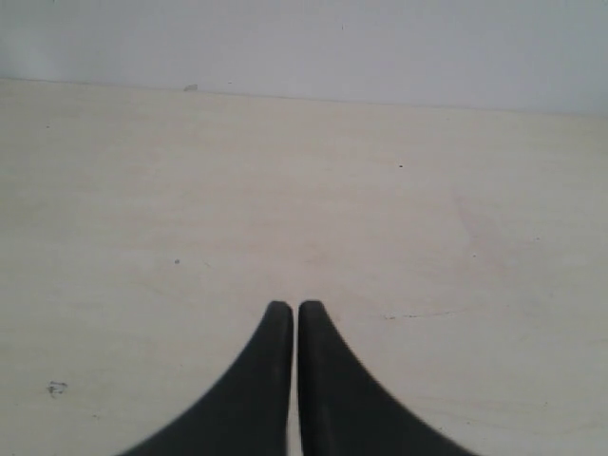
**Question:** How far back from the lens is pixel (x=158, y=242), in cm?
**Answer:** 39.9 centimeters

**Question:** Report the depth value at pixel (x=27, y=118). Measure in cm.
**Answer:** 58.5 centimeters

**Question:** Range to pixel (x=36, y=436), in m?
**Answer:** 0.260 meters

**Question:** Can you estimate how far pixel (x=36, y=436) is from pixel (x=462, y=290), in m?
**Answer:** 0.296 meters

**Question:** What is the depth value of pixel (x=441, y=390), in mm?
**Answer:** 291 millimeters

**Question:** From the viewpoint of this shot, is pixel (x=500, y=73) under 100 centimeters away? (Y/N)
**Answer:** Y

